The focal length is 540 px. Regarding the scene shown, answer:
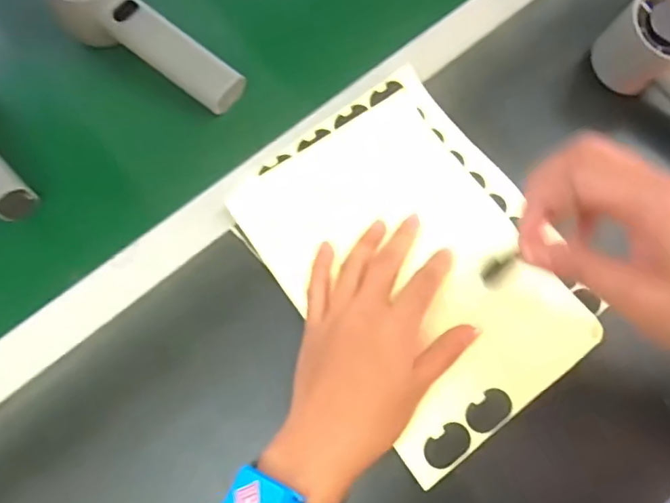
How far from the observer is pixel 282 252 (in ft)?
1.166

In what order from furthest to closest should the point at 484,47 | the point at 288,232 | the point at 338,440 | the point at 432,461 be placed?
the point at 484,47, the point at 288,232, the point at 432,461, the point at 338,440

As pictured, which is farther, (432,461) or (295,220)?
(295,220)

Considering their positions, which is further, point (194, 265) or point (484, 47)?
point (484, 47)

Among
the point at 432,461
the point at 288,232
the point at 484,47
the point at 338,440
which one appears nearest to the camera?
the point at 338,440

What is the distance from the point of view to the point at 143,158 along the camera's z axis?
0.403m

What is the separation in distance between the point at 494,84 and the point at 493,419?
0.246 meters

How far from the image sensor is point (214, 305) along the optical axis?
0.360 m

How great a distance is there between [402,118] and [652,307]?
22.3cm

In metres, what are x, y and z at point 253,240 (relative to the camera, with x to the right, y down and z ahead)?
(-0.053, -0.007, 0.358)

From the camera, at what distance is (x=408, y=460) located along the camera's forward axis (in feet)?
1.035

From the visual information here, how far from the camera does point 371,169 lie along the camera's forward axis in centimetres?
37.1

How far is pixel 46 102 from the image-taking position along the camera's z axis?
0.406 meters

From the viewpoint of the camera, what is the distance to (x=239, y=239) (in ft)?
1.179

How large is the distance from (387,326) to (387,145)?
0.459ft

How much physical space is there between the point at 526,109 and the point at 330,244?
193 millimetres

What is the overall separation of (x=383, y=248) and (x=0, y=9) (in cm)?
37.2

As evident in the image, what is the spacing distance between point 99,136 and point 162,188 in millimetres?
55

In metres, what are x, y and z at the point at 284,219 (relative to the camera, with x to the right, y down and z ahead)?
(-0.033, -0.021, 0.360)

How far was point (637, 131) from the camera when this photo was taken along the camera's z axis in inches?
15.87

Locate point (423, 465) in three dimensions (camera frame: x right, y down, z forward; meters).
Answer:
(0.052, 0.124, 0.313)

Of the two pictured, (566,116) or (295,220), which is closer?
(295,220)

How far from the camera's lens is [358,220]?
36.0 cm
